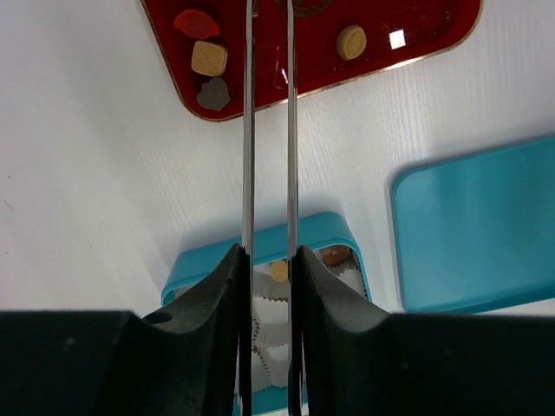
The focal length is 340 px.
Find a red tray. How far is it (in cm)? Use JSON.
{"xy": [434, 26], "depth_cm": 27.0}
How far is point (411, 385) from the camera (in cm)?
3.5
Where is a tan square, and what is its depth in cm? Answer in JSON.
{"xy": [209, 60], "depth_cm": 26.6}
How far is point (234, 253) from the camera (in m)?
0.132
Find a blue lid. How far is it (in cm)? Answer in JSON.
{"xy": [474, 216], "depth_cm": 34.1}
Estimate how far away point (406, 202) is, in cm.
33.2
